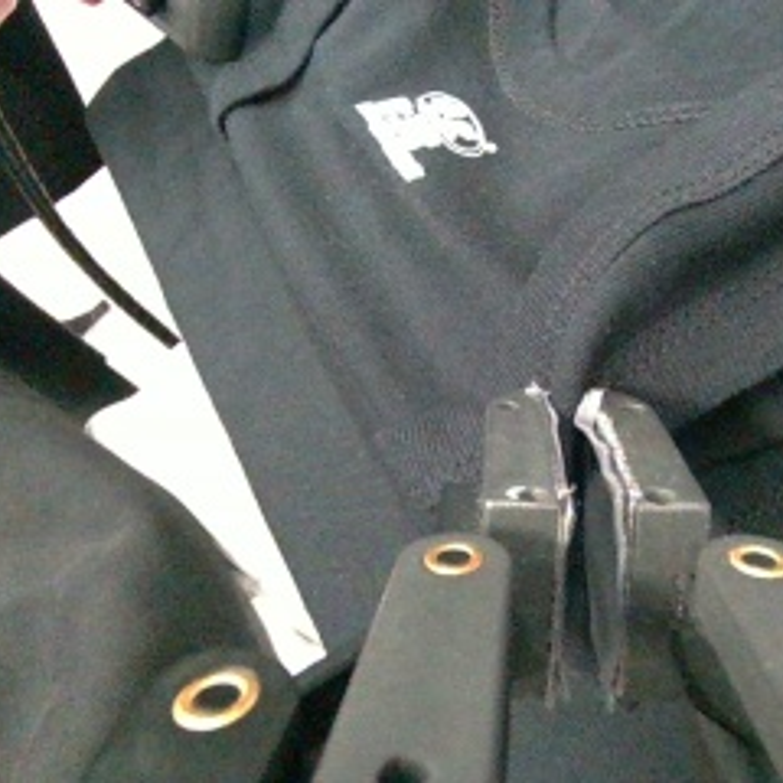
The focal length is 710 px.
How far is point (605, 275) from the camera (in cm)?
9.7
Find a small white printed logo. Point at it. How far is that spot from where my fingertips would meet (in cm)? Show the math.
Where the fingertips would meet: at (547, 433), depth ~ 11.2 cm
Small white printed logo: at (422, 122), depth ~ 16.7 cm
Forward = object depth - fingertip depth = 16.7 - 11.2 = 5.5 cm
Right of the fingertips ~ -2.5 cm
Down from the fingertips ~ -7.0 cm
Straight-line distance = sqrt(forward**2 + right**2 + down**2) = sqrt(5.5**2 + (-2.5)**2 + (-7.0)**2) = 9.2 cm
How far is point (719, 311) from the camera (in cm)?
9.5
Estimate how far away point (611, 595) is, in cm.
7.8
